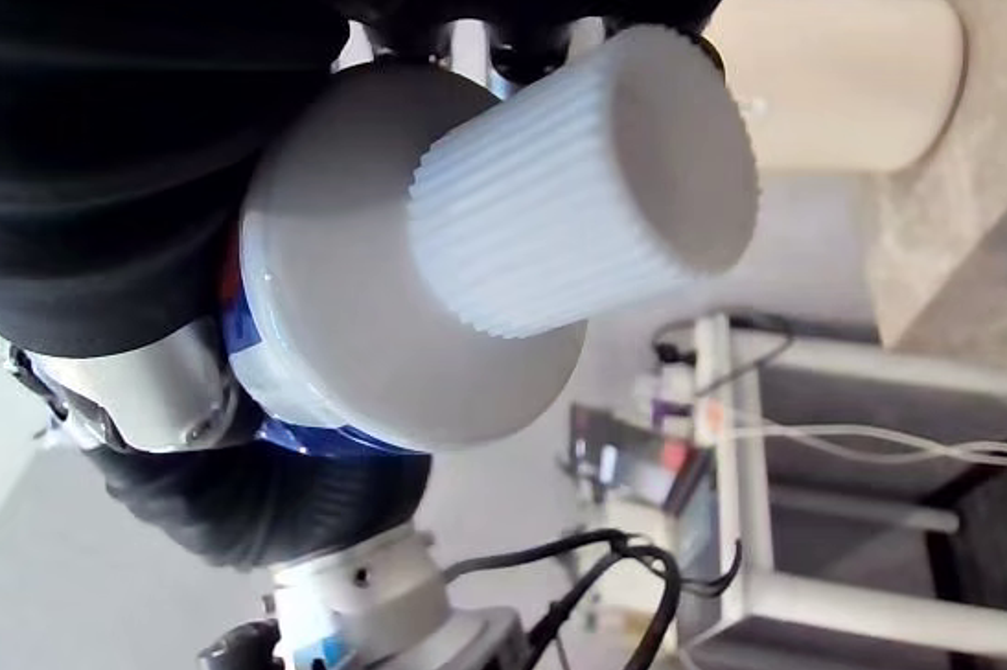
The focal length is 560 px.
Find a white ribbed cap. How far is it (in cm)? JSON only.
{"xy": [591, 203], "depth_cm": 6.4}
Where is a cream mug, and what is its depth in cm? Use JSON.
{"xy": [838, 76], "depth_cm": 22.8}
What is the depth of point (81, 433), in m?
0.156
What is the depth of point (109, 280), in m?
0.082
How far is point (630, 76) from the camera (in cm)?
6.5
